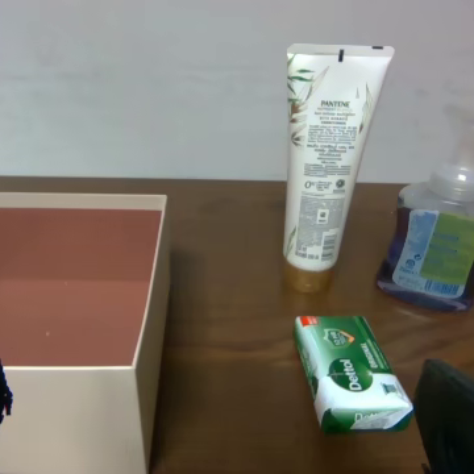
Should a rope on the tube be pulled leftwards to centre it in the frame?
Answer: yes
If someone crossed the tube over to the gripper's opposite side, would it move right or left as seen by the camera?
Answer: left
